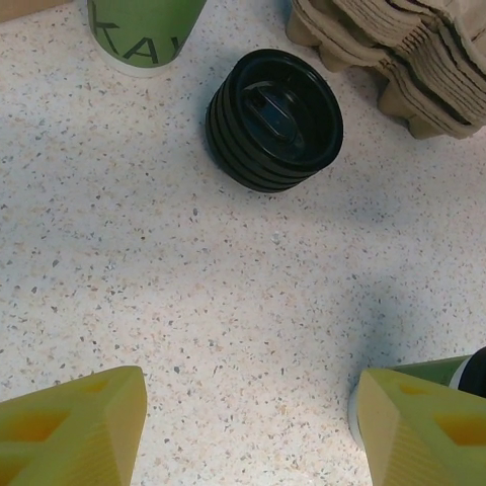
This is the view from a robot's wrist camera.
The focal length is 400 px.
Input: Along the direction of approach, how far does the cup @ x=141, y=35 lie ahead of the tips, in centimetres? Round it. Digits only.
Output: 21
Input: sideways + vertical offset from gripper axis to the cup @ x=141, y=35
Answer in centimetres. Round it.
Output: left by 7 / up by 8
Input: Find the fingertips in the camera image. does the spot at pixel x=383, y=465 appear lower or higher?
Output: lower
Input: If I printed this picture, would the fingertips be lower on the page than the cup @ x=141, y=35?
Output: yes
